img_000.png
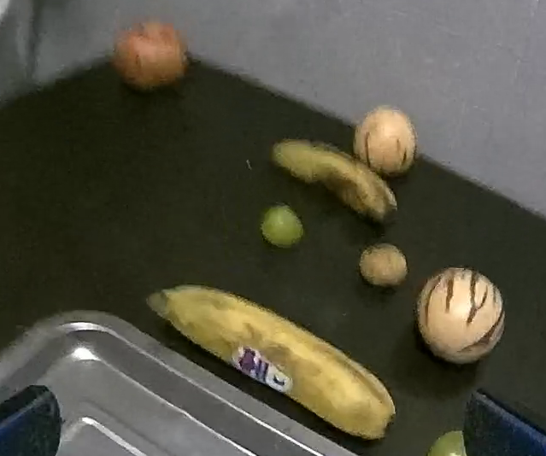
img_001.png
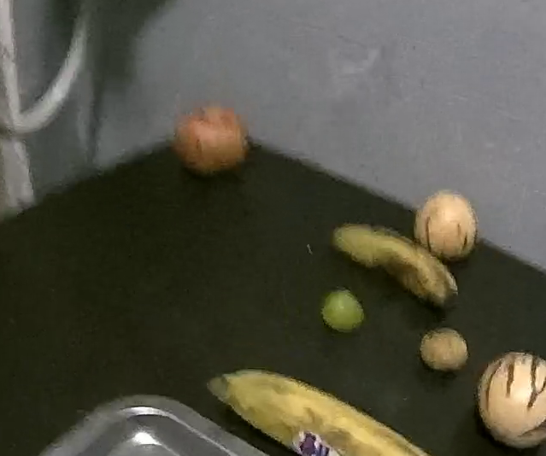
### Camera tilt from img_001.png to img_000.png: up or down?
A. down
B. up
A

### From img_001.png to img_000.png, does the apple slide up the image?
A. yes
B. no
A

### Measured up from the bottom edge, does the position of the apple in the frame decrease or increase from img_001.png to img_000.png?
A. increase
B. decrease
A

